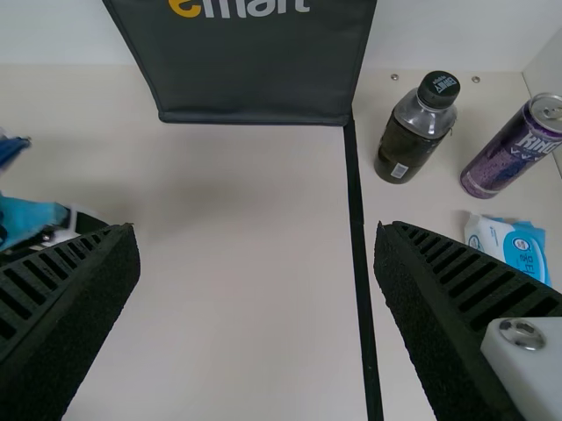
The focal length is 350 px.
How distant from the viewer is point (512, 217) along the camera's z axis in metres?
0.479

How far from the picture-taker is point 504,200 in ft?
1.609

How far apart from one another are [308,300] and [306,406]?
4.61 inches

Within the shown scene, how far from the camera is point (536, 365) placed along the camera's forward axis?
0.054 meters

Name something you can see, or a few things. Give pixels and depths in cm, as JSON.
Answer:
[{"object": "dark bottle", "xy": [416, 131], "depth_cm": 39.8}, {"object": "white-blue packet", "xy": [508, 246], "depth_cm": 40.4}, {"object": "purple can", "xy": [517, 145], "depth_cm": 39.2}]

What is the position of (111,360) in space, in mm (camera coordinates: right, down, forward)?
(-200, 177, 400)

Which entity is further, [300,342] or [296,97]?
[296,97]

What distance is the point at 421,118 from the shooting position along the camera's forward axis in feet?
1.280

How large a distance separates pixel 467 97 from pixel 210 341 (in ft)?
1.811

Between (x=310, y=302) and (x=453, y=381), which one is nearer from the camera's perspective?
(x=453, y=381)

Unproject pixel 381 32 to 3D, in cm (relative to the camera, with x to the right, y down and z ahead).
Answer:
(15.8, -28.2, 54.4)

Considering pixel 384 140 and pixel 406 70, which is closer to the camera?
pixel 384 140

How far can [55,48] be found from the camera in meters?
0.574

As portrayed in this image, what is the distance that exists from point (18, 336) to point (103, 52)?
643 mm

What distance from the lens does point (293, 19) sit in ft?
1.286

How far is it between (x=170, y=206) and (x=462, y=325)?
46.0 cm

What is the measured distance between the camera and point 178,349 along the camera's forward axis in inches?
15.95

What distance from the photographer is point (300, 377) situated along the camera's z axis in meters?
0.393
